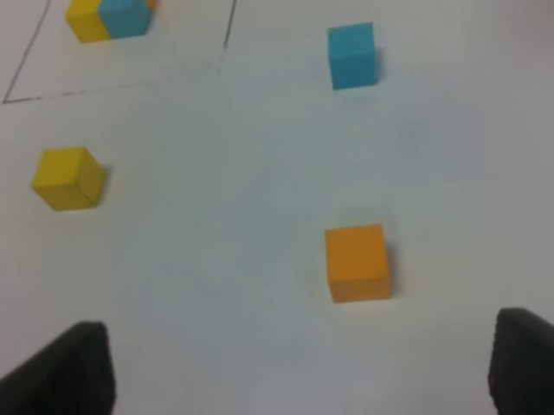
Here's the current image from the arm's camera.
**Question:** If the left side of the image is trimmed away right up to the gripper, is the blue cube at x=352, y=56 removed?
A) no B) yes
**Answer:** A

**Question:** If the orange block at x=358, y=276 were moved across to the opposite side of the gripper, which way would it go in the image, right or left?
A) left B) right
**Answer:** A

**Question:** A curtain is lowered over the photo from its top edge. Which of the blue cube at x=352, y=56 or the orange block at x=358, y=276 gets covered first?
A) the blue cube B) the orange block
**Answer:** A

